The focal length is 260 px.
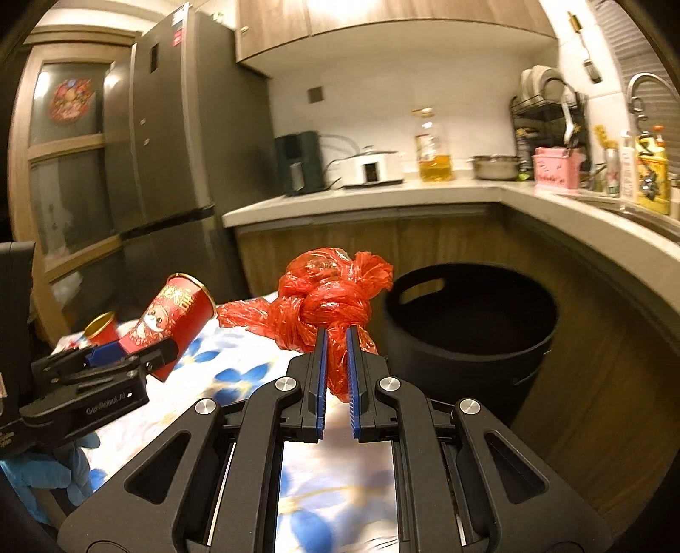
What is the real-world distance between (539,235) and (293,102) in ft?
4.397

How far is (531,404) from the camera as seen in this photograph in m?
0.446

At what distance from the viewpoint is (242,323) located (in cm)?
17.2

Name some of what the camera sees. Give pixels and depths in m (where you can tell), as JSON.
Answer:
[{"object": "oil bottle", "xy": [434, 149], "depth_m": 0.961}, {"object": "bin", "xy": [472, 323], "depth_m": 0.378}, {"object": "curved kitchen counter", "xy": [531, 213], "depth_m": 0.456}, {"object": "cup", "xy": [170, 319], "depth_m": 0.169}, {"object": "tall fridge", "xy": [170, 141], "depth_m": 0.721}, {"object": "blue glove", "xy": [51, 472]}]

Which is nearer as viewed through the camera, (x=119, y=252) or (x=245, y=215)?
(x=245, y=215)

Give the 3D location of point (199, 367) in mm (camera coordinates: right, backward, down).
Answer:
(-196, -314, 139)

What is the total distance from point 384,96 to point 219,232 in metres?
1.039

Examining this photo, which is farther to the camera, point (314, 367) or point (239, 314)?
point (239, 314)

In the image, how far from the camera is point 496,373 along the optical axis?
179mm

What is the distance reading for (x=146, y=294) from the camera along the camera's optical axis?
42.32 inches

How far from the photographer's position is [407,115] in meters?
1.112

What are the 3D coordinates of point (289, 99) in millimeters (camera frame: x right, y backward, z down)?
(-265, -1209, -958)

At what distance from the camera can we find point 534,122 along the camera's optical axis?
2.895 feet

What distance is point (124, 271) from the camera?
1121 millimetres

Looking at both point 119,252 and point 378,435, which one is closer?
point 378,435

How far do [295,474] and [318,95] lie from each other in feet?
4.939

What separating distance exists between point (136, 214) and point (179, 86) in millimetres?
597

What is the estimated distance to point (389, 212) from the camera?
0.794 m
